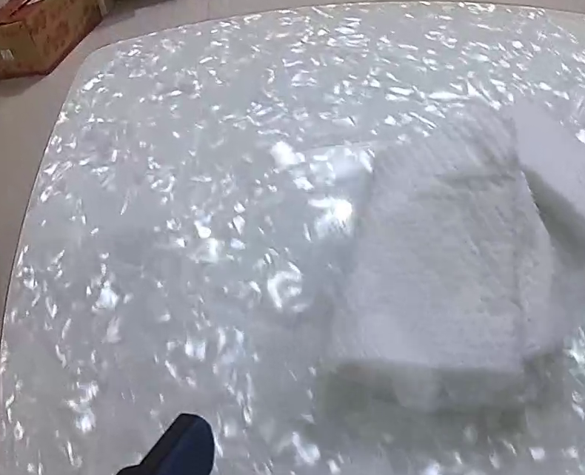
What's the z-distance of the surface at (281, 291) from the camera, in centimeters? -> 22.1 cm.
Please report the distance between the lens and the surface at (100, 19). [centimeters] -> 131.4 cm.
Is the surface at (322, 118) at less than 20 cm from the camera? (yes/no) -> No.
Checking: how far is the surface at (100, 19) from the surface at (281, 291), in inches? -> 58.8 in.
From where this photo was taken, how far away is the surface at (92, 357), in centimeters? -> 21.3 cm.
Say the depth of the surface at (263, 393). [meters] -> 0.195 m.
